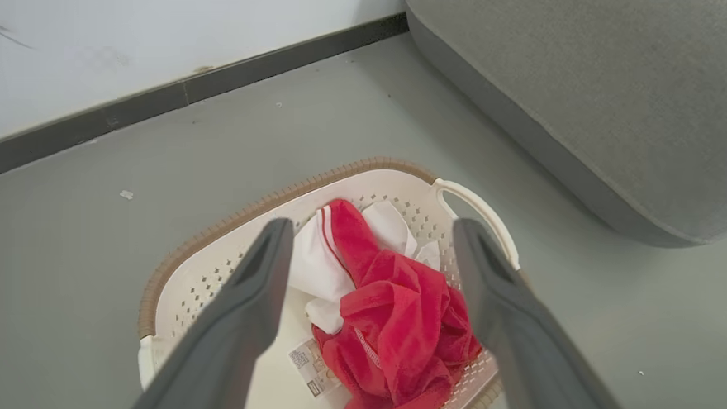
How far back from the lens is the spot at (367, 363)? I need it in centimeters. 38.0 cm.
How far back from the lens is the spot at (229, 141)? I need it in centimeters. 58.9 cm.
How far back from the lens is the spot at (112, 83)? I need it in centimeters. 51.8 cm.
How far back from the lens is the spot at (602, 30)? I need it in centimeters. 40.9 cm.
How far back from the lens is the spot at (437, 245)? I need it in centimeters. 43.1 cm.
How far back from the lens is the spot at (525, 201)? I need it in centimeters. 60.2 cm.
